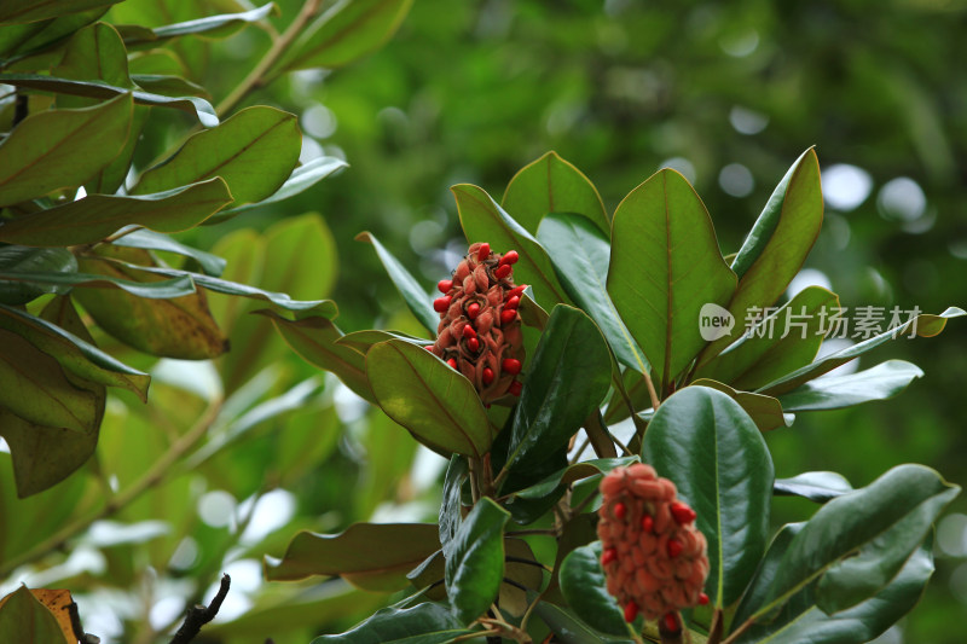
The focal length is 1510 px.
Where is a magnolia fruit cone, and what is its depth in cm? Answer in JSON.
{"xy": [649, 545], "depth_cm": 81.1}
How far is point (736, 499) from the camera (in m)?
0.899
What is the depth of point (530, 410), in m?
0.962
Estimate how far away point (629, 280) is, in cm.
101.6
